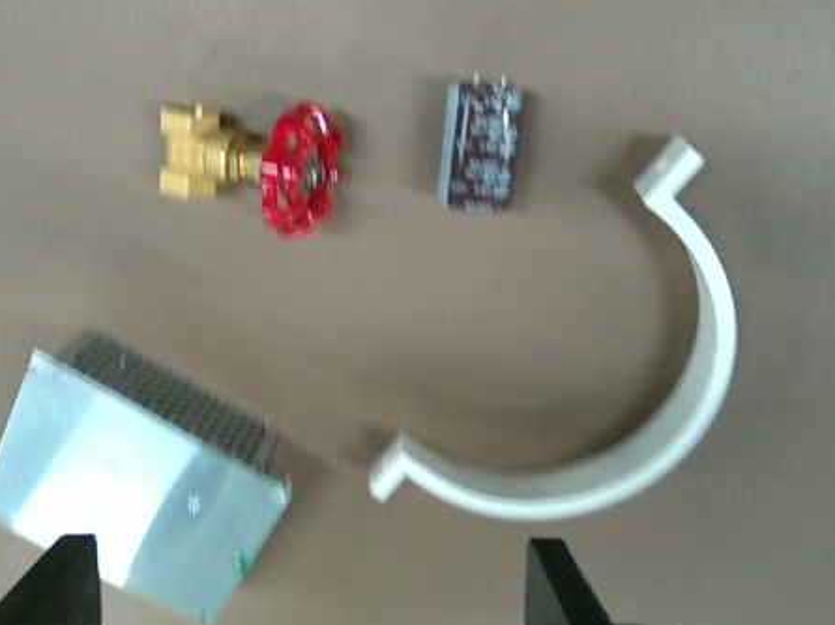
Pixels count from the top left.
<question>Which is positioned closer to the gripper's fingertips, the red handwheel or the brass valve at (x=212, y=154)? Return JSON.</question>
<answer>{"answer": "red handwheel"}</answer>
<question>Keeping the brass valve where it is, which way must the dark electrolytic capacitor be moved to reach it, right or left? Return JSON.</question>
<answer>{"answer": "left"}</answer>
